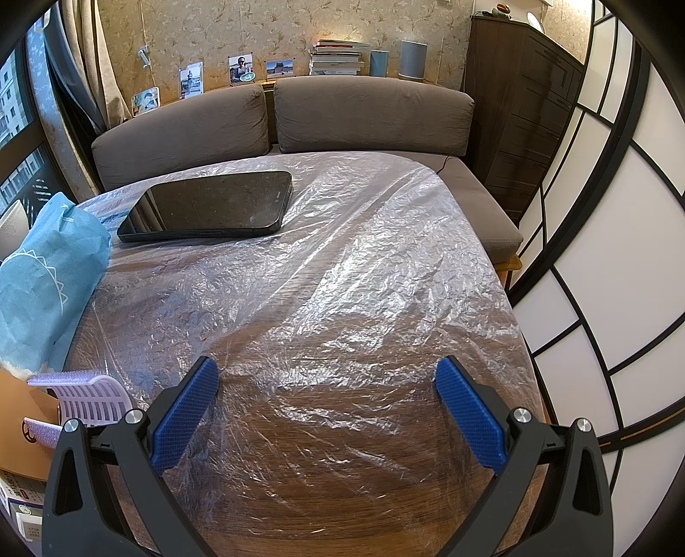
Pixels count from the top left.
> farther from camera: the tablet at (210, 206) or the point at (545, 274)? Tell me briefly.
The point at (545, 274), I'd say.
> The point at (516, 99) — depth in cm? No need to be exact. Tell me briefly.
Looks like 74cm.
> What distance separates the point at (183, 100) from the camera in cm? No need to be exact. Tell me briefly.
77cm from the camera.
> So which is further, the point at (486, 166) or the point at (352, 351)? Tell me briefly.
The point at (486, 166) is the farther one.
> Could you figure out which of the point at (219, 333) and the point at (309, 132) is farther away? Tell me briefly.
Looks like the point at (309, 132).
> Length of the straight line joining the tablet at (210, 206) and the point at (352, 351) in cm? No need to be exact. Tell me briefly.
Just about 14cm.
